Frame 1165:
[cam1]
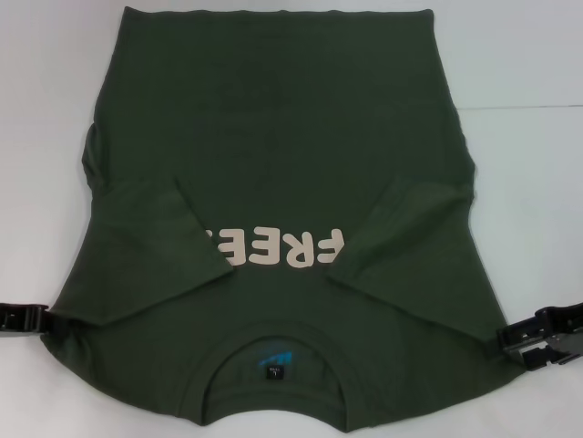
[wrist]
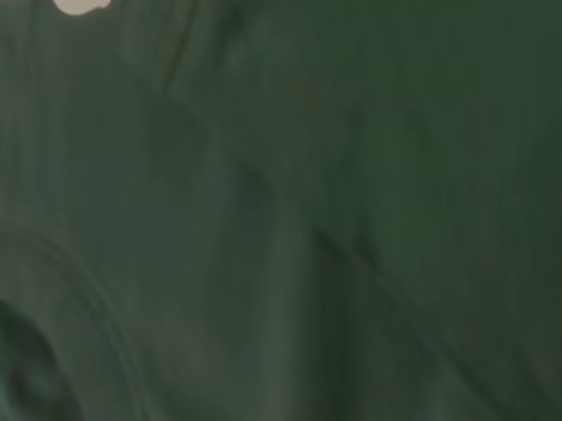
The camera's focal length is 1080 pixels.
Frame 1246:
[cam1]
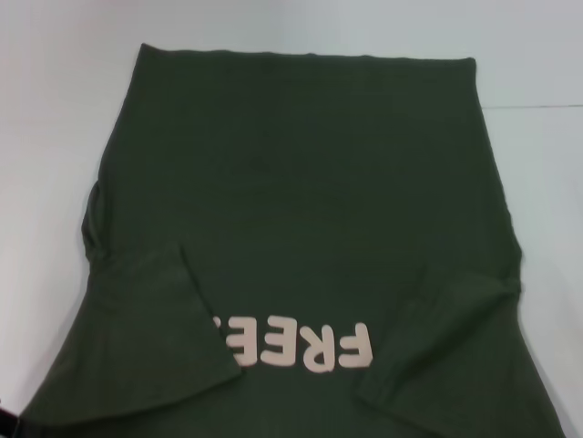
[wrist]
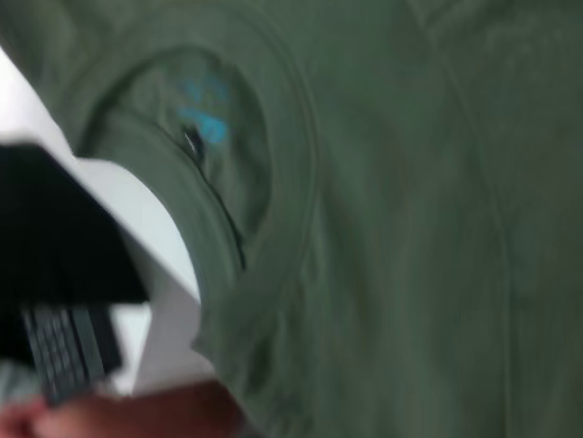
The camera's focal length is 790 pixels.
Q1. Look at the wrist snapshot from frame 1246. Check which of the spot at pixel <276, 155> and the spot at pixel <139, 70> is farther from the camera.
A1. The spot at pixel <139, 70>

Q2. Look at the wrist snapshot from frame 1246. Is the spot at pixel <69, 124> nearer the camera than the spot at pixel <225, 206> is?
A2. No

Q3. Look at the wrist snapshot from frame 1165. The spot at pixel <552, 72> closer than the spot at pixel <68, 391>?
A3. Yes

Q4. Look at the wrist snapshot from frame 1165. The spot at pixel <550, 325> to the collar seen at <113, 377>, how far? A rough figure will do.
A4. ~13 cm

